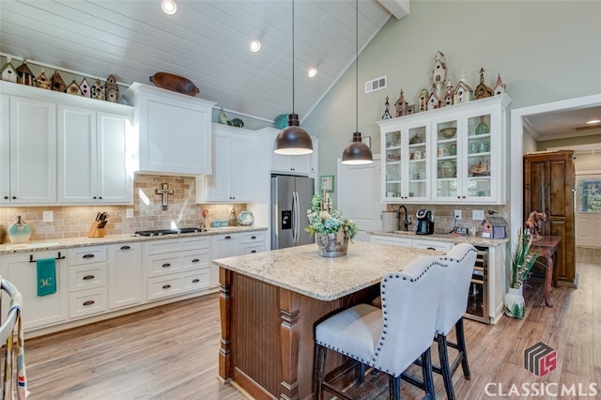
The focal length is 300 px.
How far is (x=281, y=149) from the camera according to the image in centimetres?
242

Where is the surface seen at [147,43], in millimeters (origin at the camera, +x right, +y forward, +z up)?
(-1824, 3574, 1869)

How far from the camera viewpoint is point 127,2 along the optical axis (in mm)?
3111

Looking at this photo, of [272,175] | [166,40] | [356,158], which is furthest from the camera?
[272,175]

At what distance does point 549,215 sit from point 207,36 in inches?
224

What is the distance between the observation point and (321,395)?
1.84m

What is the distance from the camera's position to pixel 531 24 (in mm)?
3391

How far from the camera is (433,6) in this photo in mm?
4141

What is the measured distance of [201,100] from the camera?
13.5 feet

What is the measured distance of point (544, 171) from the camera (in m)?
4.66

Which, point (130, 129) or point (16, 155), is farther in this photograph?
point (130, 129)

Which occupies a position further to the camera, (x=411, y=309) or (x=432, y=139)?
(x=432, y=139)

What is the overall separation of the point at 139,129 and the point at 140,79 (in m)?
0.82

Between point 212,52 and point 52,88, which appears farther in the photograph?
point 212,52

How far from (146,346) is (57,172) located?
2.09 meters

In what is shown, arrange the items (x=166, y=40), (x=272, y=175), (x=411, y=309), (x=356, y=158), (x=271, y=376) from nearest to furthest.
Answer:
(x=411, y=309) < (x=271, y=376) < (x=356, y=158) < (x=166, y=40) < (x=272, y=175)

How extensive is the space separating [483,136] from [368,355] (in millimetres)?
3035

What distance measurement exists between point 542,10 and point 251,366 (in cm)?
461

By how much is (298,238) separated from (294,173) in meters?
1.15

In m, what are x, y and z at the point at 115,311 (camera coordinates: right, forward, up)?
(-2.10, 3.40, -1.27)

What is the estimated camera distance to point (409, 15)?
4426mm

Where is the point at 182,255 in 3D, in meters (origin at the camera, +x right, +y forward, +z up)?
(-1.54, 3.90, -0.73)

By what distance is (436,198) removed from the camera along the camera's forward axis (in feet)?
12.6
